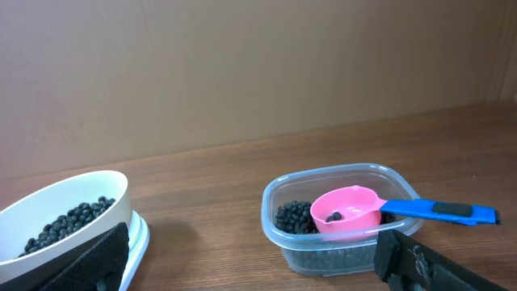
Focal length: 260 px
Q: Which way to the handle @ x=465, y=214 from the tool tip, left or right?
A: Right
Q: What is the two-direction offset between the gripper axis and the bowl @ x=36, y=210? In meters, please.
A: 0.303 meters left, 0.159 meters down
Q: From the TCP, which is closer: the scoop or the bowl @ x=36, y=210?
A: The scoop
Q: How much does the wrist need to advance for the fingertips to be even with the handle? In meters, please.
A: 0.094 meters
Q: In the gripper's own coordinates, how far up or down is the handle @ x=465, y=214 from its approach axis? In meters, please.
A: 0.065 meters down
